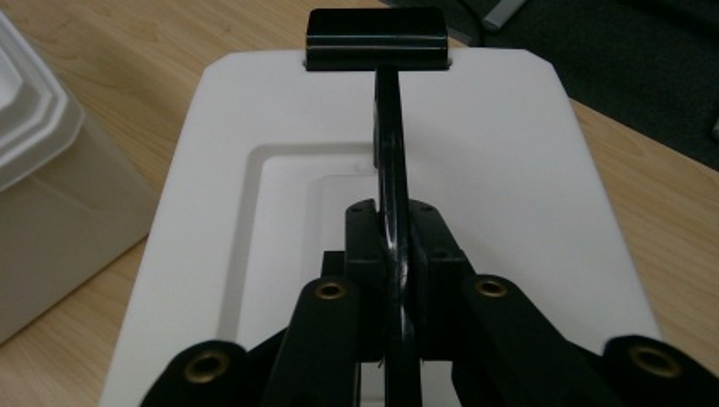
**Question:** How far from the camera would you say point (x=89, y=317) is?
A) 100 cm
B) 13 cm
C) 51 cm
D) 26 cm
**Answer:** D

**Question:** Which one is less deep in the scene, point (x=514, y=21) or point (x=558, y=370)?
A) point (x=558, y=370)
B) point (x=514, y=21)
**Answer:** A

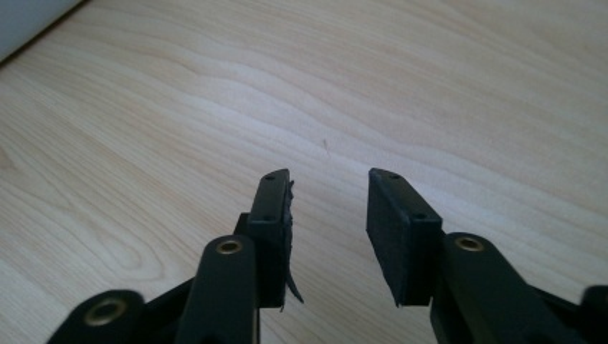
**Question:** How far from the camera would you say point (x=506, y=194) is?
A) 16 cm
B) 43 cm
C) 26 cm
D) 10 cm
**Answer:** A

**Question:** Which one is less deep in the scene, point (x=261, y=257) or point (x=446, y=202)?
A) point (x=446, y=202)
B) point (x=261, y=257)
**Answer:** B

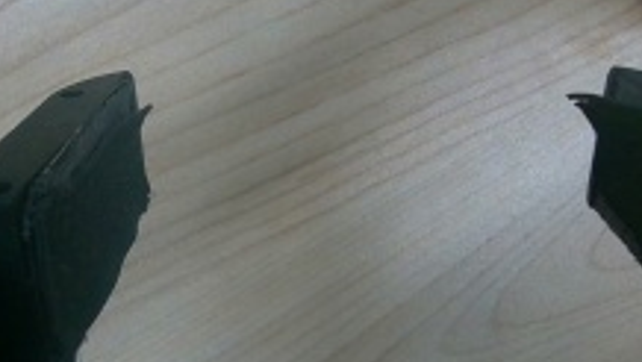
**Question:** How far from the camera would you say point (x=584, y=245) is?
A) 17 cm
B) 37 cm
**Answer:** A

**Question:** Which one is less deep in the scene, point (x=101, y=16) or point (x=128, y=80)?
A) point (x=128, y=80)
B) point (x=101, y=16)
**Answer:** A

